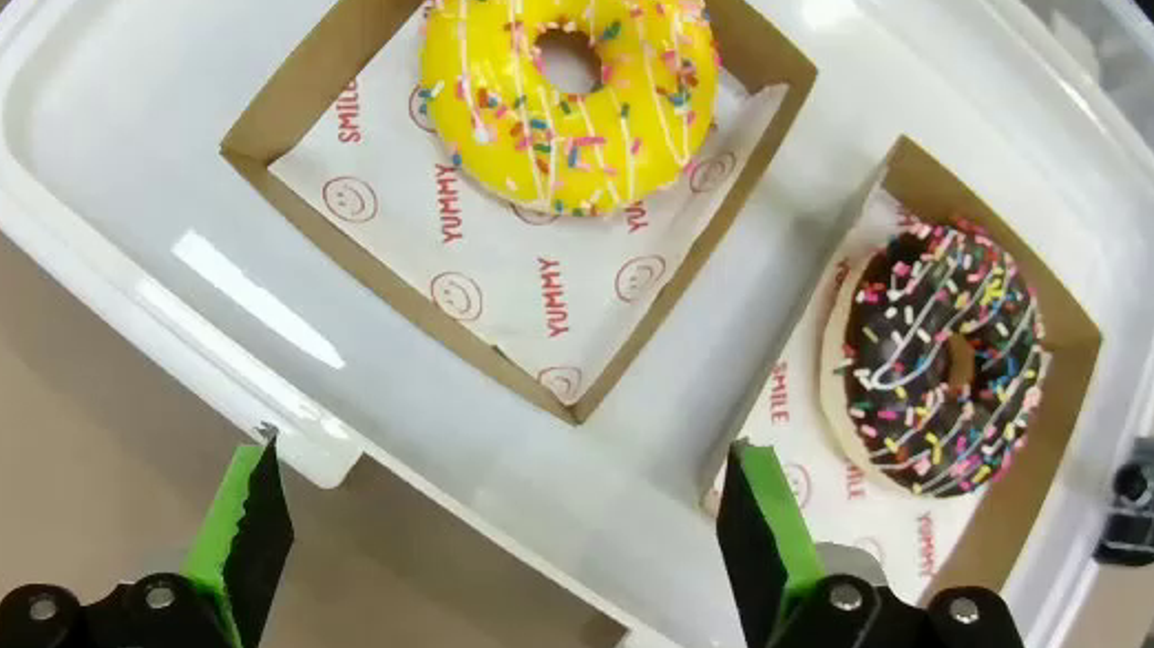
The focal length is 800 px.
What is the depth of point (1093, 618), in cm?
26.0
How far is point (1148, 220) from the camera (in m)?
0.278
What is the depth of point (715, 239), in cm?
23.3
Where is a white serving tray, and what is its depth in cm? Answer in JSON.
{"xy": [100, 93], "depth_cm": 24.1}
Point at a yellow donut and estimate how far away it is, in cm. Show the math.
Location: (558, 151)
Endpoints: (422, 53), (714, 85)
Apparent size = sqrt((714 - 422)^2 + (85 - 53)^2) = 294 px
True size: about 9.0 cm
Depth = focal length * true size / apparent size = 800 * 9.0 / 294 = 24.5 cm
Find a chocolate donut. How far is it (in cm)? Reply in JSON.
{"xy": [936, 359], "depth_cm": 22.3}
